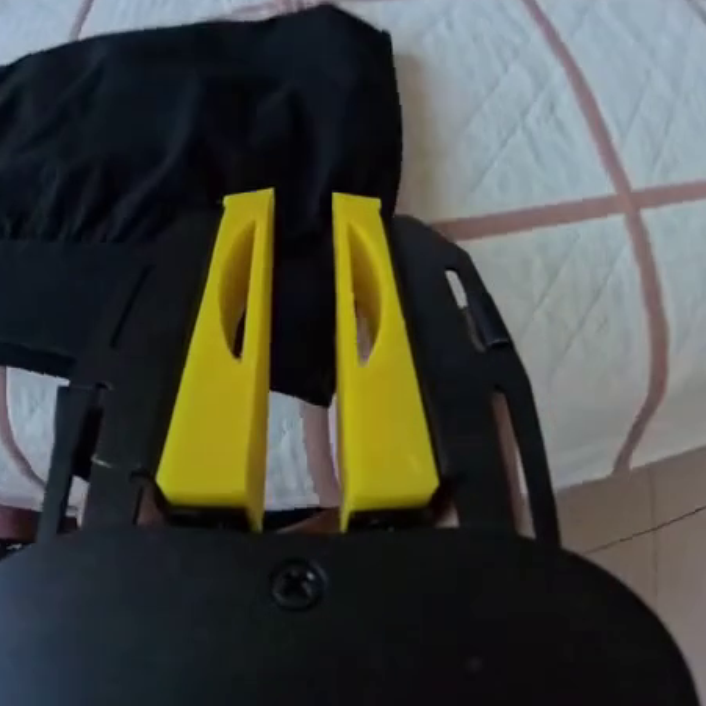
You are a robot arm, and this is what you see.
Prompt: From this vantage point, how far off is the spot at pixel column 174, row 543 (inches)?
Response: 2.1 in

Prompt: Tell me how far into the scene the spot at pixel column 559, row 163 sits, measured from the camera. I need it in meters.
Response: 0.231 m

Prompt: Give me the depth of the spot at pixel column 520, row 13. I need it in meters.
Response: 0.251 m

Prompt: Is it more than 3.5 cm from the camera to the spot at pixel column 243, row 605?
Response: Yes

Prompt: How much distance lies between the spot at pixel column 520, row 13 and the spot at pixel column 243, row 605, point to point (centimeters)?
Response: 37.3 cm

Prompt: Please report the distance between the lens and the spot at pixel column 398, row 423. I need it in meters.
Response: 0.074 m

